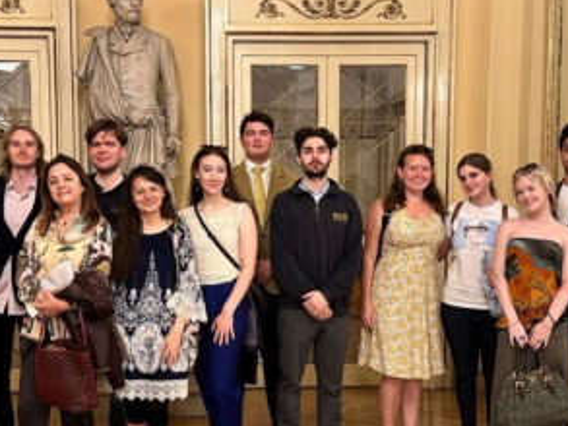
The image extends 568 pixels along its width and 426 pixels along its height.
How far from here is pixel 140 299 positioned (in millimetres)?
2987

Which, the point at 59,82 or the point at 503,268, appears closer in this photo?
the point at 503,268

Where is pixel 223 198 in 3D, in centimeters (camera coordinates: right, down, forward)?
(-26, -6, 320)

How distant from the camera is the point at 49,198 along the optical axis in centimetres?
297

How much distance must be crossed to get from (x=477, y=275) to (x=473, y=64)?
6.86 ft

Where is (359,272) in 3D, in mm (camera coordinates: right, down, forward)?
(344, 269, 3436)

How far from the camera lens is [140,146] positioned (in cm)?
456

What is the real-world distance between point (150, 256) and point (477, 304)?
1.54 m

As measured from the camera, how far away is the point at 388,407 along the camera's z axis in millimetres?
3630

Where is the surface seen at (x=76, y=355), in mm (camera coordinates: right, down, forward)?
(-795, 544, 2842)

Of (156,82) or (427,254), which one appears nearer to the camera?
(427,254)

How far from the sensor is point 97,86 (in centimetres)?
456

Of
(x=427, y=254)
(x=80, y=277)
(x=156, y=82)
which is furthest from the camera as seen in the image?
(x=156, y=82)

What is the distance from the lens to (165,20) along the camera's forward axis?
4905 mm

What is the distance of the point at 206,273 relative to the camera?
10.4ft

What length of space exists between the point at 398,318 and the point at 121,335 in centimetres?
129

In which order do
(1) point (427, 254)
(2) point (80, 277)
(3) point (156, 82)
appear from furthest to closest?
(3) point (156, 82) → (1) point (427, 254) → (2) point (80, 277)

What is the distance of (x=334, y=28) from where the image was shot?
16.4 feet

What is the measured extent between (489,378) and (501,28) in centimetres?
247

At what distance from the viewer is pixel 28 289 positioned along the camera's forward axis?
2.90 metres

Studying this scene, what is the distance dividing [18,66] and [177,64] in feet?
3.47

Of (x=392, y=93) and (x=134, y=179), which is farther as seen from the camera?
(x=392, y=93)

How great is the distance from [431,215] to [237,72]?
203cm
